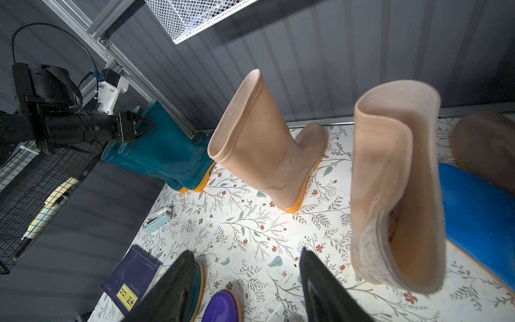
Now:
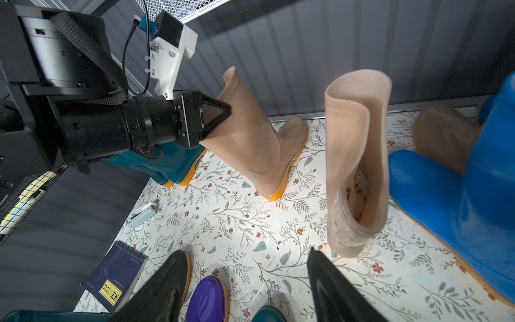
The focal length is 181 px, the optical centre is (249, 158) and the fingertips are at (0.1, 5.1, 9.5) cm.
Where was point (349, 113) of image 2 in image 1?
[385, 131]
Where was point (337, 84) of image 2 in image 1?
[369, 97]
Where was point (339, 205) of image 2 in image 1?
[374, 233]
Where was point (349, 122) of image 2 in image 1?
[384, 141]
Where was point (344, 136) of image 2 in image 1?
[378, 156]
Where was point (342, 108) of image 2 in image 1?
[376, 125]
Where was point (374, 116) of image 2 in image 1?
[418, 137]
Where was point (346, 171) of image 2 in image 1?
[381, 197]
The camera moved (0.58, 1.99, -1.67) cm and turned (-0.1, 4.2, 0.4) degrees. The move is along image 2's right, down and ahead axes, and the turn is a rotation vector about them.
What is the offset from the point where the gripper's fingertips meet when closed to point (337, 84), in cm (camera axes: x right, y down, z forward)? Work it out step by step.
Same point in image 1: (369, 97)
Lens distortion: small, but non-square pixels can throw off triangulation
Depth ≈ 19.6 cm
Right of the camera ≈ 9.6 cm
Down from the camera ≈ -7.4 cm
Offset = (right, down, depth) - fingertips = (9.6, -7.4, 19.6) - (0.1, 5.1, 9.5) = (9.5, -12.5, 10.1) cm
Between the fingers? no
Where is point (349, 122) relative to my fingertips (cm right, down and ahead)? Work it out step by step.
Same point in image 1: (384, 141)
Lens distortion: small, but non-square pixels can throw off triangulation
Depth ≈ 19.1 cm
Right of the camera ≈ 10.6 cm
Down from the camera ≈ -3.5 cm
Offset = (right, down, depth) - fingertips = (10.6, -3.5, 19.1) - (0.1, 5.1, 9.5) = (10.5, -8.6, 9.6) cm
Between the fingers? no
